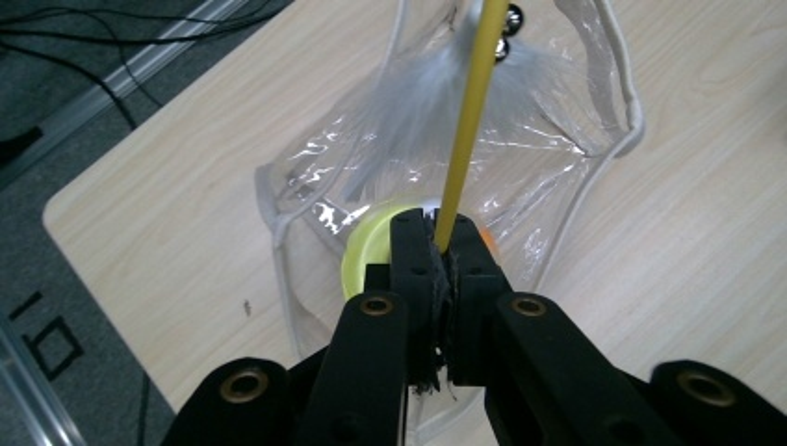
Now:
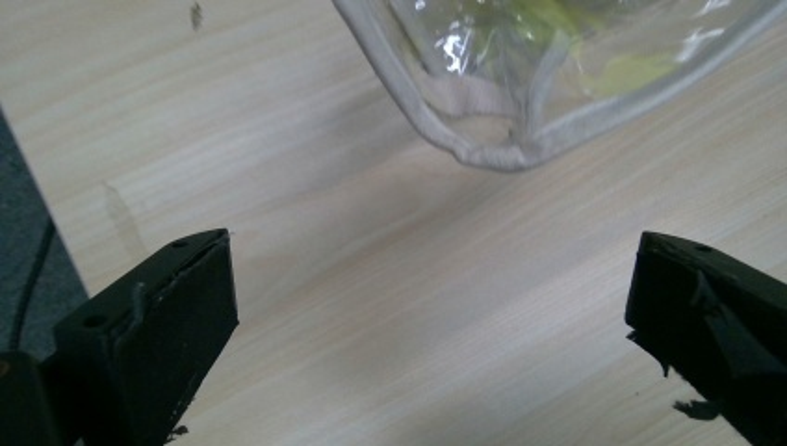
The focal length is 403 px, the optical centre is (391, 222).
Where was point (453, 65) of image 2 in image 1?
hidden
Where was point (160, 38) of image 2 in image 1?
[231, 326]
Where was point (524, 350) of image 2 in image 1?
out of view
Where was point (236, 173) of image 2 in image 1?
hidden
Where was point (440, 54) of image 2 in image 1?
hidden
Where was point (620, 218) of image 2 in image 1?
hidden
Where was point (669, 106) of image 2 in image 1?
[542, 286]
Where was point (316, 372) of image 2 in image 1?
out of view
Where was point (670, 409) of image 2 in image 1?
out of view
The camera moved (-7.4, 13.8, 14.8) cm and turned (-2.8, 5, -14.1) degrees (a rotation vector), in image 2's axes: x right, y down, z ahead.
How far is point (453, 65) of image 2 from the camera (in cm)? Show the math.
In image 1: hidden, so can't triangulate
Depth by eye ~ 22.5 cm
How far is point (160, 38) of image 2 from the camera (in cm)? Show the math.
In image 1: (231, 326)
Lens distortion: small
Corrected for the turn = (231, 326) rotated by (2.8, -5, 14.1) degrees = (172, 262)
Parallax in y = 262 - 38 = 224 px
Pixels from centre = 262 - 222 = 40 px
Depth = (focal length * move down - pixels from centre * move ahead) / parallax = (403 * 13.8 - 40 * 14.8) / 224 = (5561.4 - 592) / 224 = 4969.4 / 224 = 22.2 cm
